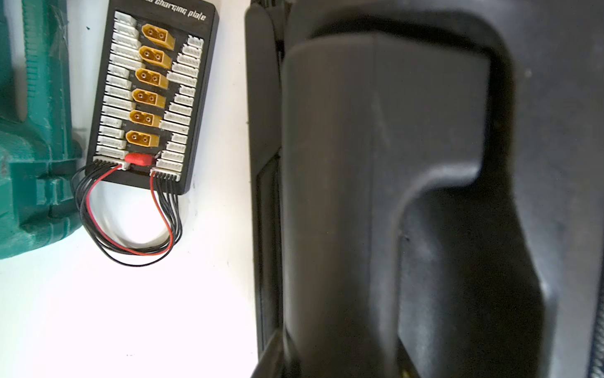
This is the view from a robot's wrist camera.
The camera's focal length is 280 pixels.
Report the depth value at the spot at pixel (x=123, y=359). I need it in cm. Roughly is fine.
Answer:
It's 26 centimetres away.
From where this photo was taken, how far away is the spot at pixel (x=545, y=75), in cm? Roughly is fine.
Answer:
Approximately 6 centimetres.
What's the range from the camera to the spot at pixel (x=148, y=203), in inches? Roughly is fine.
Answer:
The spot at pixel (x=148, y=203) sits about 10 inches away.
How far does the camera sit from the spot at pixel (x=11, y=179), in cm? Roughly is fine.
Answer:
19 centimetres.
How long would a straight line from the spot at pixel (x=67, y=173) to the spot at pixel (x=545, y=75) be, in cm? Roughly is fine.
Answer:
Roughly 28 centimetres in a straight line.
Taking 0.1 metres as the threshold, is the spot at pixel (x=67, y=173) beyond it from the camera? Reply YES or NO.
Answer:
YES
